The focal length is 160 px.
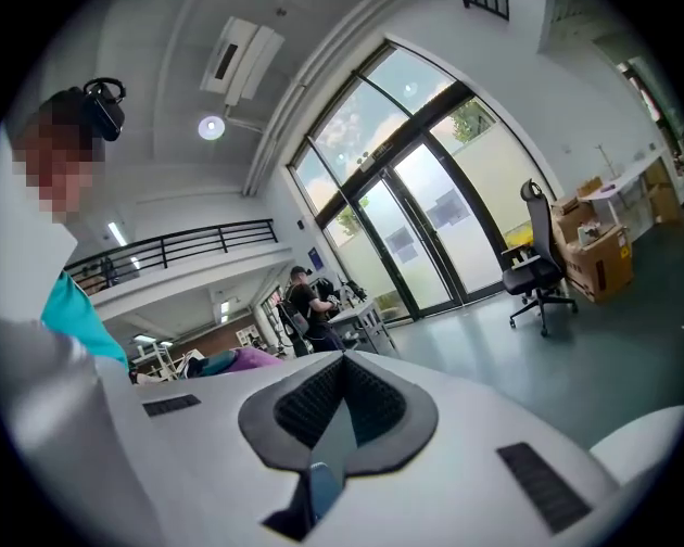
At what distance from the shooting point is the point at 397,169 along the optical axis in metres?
2.11

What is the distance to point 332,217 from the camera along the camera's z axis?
10.119 ft

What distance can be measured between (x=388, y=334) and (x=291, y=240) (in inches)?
110.66

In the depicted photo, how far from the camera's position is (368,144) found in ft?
7.31

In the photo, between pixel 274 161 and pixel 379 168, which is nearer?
pixel 379 168

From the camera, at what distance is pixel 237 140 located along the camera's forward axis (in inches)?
116.87

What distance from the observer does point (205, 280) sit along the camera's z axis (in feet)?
8.18

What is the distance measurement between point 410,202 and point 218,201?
13.852 ft

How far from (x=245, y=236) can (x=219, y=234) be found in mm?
577

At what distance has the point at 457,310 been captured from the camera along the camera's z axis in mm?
2022

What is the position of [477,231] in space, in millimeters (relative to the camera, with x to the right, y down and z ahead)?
(1713, -526, 1701)

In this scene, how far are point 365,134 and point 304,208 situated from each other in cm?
182.5

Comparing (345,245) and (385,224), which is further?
(345,245)

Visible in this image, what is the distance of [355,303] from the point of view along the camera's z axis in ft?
8.64

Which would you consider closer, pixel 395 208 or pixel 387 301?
pixel 395 208

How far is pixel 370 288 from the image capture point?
3030 millimetres

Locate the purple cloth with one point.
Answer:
(250, 359)

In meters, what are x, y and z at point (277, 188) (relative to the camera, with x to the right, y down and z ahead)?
(-1.529, -2.003, 3.485)
